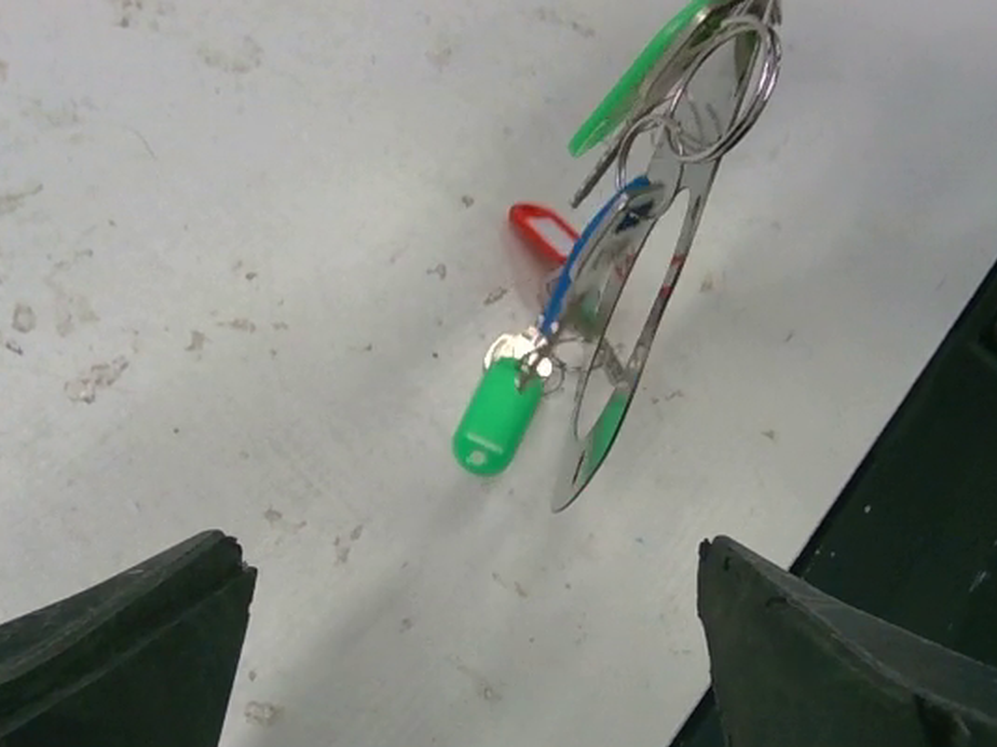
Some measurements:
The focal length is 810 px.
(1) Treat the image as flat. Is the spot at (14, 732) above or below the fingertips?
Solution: below
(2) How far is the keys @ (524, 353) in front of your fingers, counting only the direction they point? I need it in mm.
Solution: 141 mm
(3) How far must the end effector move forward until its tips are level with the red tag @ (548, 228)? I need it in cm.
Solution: 20.6 cm
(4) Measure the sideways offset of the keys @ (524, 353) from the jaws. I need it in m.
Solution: 0.015 m right
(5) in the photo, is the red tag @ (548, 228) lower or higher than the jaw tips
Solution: higher
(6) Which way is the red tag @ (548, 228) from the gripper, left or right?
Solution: right
